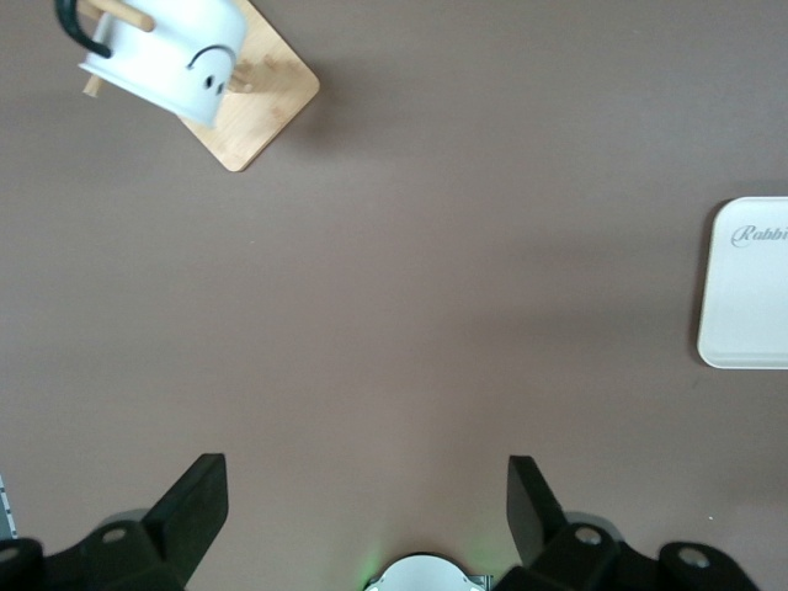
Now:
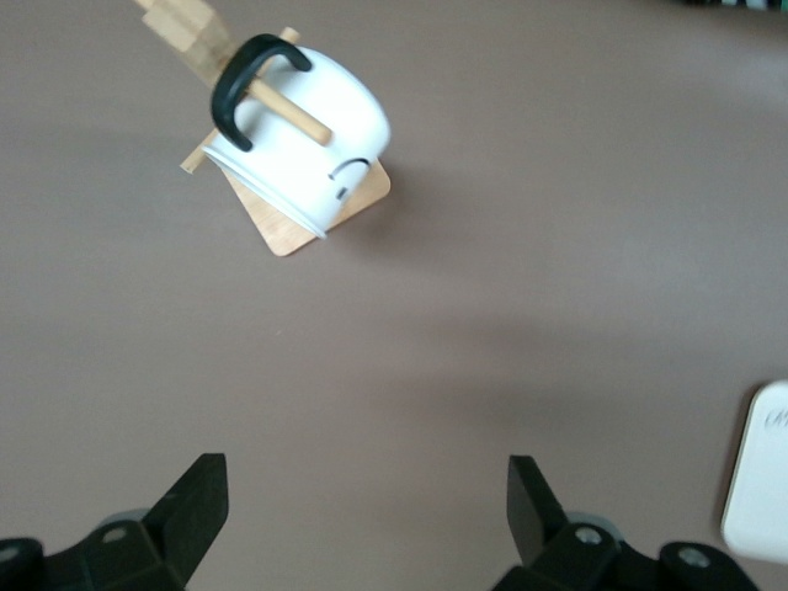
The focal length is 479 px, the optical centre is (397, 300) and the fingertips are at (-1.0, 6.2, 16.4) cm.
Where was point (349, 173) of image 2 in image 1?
[209, 61]
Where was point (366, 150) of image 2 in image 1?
[220, 36]
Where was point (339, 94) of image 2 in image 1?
out of view
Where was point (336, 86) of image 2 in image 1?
out of view
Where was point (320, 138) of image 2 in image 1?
[143, 25]
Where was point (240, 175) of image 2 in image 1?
[120, 86]
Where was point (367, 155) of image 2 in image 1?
[223, 41]
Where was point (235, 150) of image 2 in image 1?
[102, 60]
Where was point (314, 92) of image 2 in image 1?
out of view
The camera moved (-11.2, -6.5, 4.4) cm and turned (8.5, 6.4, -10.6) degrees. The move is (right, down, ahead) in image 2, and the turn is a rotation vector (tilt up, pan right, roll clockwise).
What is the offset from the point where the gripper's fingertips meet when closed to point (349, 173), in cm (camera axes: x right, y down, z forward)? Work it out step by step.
Same point in image 1: (209, 61)
Lens distortion: small
Without the rotation = (209, 61) rotated by (-8.5, -6.4, 10.6) degrees = (200, 102)
Disparity in x = 200 − 349 = -149 px
Pixels from centre = 200 − 397 = -197 px
Depth = (focal length × move right − pixels from centre × move ahead) ÷ disparity = (479 × (-11.2) − (-197) × 4.4) ÷ (-149) = (-5364.8 − (-866.8)) ÷ (-149) = -4498 ÷ (-149) = 30.2 cm
Right of the camera = (x − centre x) × depth ÷ focal length = (349 − 397) × 30.2 ÷ 479 = -3.0 cm
Down from the camera = (y − centre y) × depth ÷ focal length = (173 − 300) × 30.2 ÷ 479 = -8.0 cm
Offset = (right, down, depth) − fingertips = (-3.0, -8.0, 30.2) − (-1.0, 6.2, 16.4) = (-2.0, -14.2, 13.8) cm
Between the fingers? no
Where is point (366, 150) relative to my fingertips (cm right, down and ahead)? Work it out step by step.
Same point in image 1: (220, 36)
Lens distortion: small
Without the rotation = (220, 36) rotated by (-8.5, -6.4, 10.6) degrees = (217, 82)
Disparity in x = 217 − 366 = -149 px
Pixels from centre = 217 − 397 = -180 px
Depth = (focal length × move right − pixels from centre × move ahead) ÷ disparity = (479 × (-11.2) − (-180) × 4.4) ÷ (-149) = (-5364.8 − (-792)) ÷ (-149) = -4572.8 ÷ (-149) = 30.7 cm
Right of the camera = (x − centre x) × depth ÷ focal length = (366 − 397) × 30.7 ÷ 479 = -2.0 cm
Down from the camera = (y − centre y) × depth ÷ focal length = (150 − 300) × 30.7 ÷ 479 = -9.6 cm
Offset = (right, down, depth) − fingertips = (-2.0, -9.6, 30.7) − (-1.0, 6.2, 16.4) = (-1.0, -15.8, 14.3) cm
Between the fingers? no
